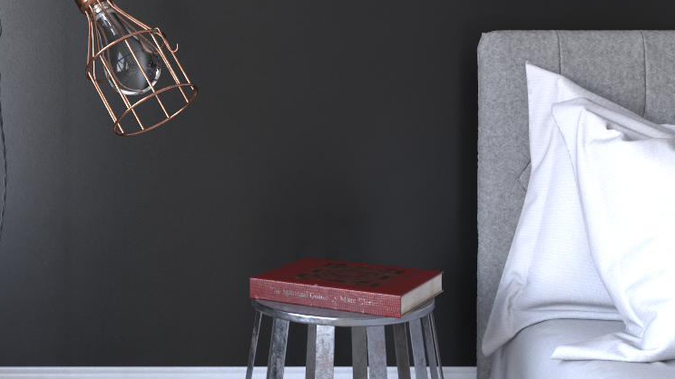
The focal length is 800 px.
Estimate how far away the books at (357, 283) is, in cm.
178.2
